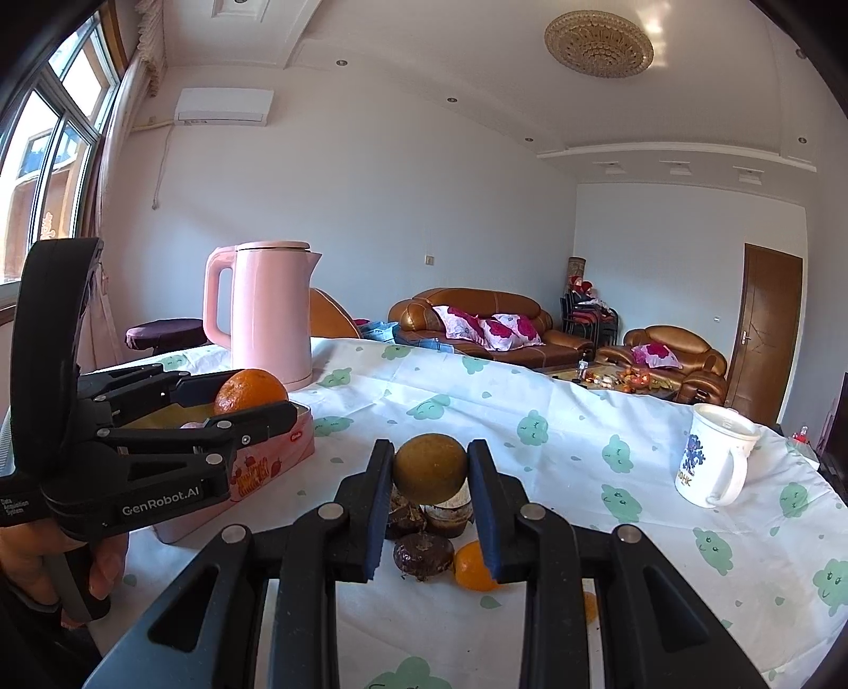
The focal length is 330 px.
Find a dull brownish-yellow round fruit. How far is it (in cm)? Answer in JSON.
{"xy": [431, 465], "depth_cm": 10.9}
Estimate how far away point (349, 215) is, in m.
2.507
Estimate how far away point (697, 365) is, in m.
2.556
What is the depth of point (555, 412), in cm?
42.2
